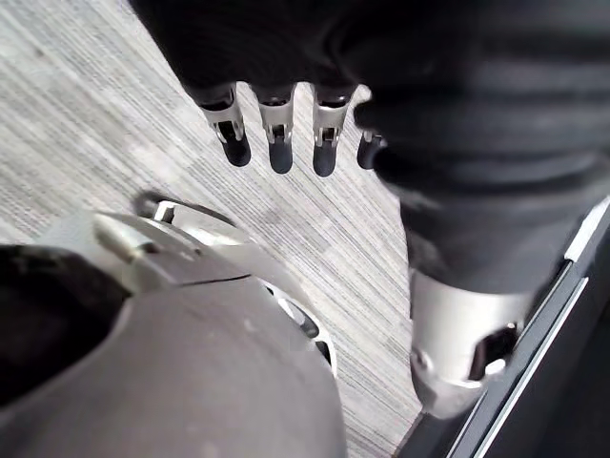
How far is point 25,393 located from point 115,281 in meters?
0.045

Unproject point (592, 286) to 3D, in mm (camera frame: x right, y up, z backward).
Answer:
(953, -168, -984)

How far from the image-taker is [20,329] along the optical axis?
76mm

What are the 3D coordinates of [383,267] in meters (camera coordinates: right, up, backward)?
(0.180, -0.077, -0.740)

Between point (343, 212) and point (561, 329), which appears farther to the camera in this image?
point (561, 329)

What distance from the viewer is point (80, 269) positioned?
9.8cm

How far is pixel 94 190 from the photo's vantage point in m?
0.489

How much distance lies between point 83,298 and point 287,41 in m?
0.097

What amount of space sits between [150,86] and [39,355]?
1.860 feet

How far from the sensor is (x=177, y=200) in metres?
0.539

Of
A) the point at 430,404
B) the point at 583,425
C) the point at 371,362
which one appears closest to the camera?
the point at 430,404

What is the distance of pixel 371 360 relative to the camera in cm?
74.2

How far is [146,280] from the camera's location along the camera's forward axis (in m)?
0.115

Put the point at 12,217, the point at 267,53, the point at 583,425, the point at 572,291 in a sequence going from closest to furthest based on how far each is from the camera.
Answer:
the point at 267,53, the point at 12,217, the point at 583,425, the point at 572,291

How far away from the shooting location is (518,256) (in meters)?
0.065

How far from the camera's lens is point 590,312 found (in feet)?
3.219

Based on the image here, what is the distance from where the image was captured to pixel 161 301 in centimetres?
11.0

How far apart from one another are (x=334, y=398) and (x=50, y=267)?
146mm

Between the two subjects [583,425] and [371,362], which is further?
[583,425]

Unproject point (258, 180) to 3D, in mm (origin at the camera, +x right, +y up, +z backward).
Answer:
(-113, 117, -598)

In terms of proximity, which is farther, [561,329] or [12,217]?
[561,329]

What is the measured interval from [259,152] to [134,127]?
0.723ft

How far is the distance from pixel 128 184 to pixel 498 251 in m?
0.581
